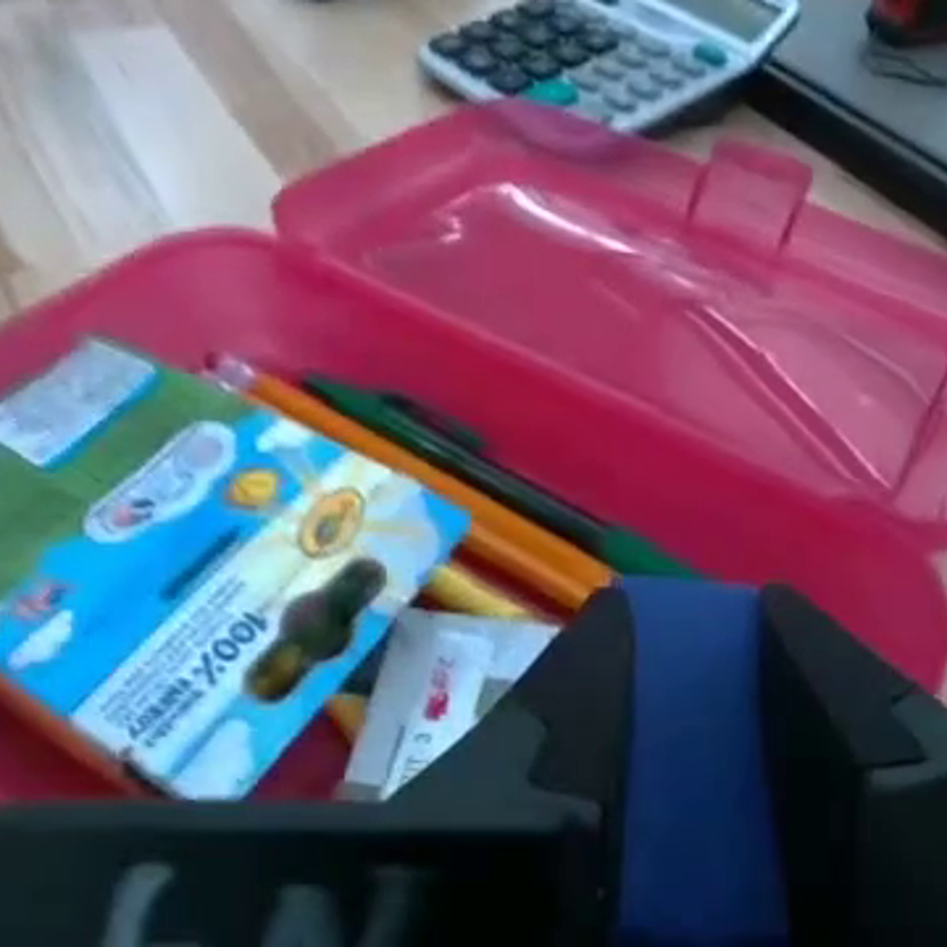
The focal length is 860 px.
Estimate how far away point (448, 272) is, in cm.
29.2
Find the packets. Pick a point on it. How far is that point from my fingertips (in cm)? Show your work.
Where the fingertips would meet: at (658, 622), depth: about 10.9 cm
Packets: at (182, 566), depth: about 15.7 cm
Forward = object depth - fingertip depth = 15.7 - 10.9 = 4.8 cm
Right of the fingertips: about -8.3 cm
Down from the fingertips: about -0.2 cm
Distance = sqrt(forward^2 + right^2 + down^2) = sqrt(4.8^2 + (-8.3)^2 + (-0.2)^2) = 9.6 cm
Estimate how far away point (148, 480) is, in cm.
17.3
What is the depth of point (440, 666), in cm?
16.5
